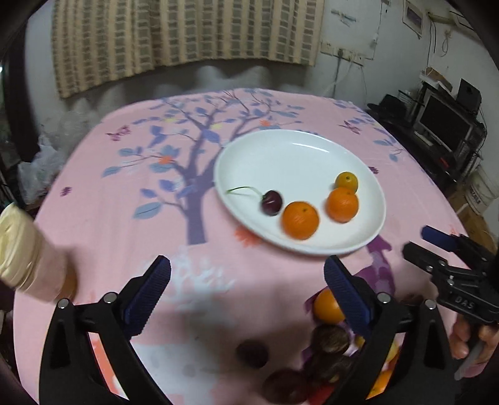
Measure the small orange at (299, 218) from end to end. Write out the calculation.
Actual span ≈ 4.1 cm
Edges: (295, 238), (304, 202)
Span in pixels = √((304 - 295)² + (238 - 202)²) = 37 px
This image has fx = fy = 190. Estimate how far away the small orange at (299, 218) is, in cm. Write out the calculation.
Distance from the camera = focal length × actual span / span in pixels = 190 × 4.1 / 37 = 21.1 cm
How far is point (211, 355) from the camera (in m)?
0.136
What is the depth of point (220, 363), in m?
0.131
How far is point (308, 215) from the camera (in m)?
0.201
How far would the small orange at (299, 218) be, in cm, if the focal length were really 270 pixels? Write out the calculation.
Distance from the camera = focal length × actual span / span in pixels = 270 × 4.1 / 37 = 29.9 cm
